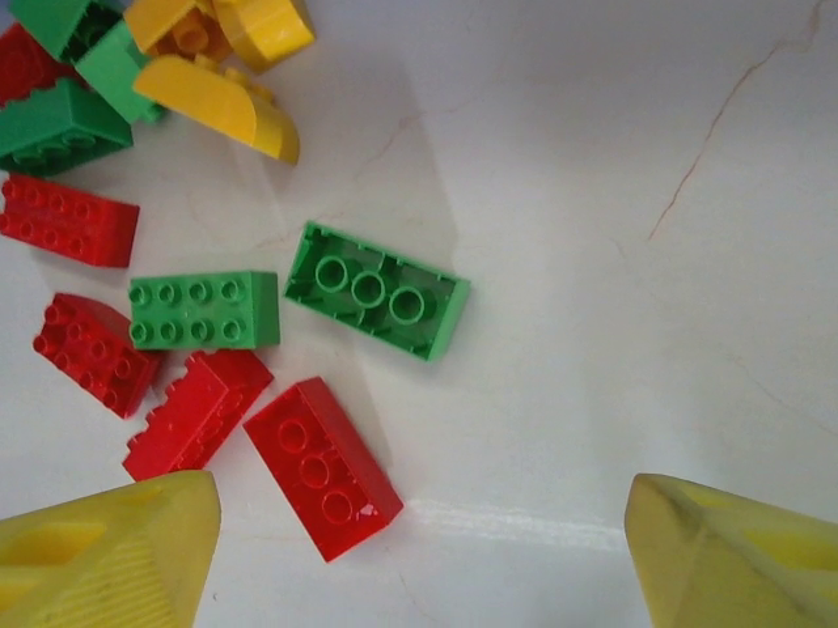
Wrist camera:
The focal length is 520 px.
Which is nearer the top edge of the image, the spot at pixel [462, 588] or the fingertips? The fingertips.
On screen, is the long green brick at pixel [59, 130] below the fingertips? No.
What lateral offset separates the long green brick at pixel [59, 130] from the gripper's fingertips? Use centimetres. Left 16 centimetres.
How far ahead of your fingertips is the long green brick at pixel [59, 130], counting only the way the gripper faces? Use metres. 0.16 metres.
